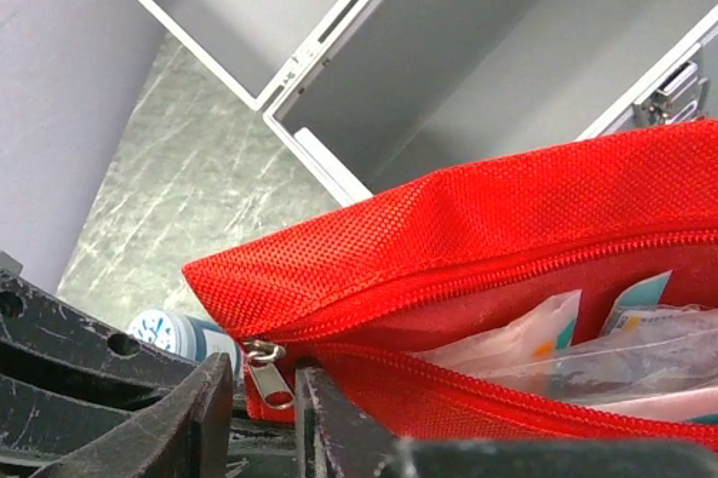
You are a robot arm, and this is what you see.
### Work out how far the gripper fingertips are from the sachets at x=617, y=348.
Distance is 99 mm.

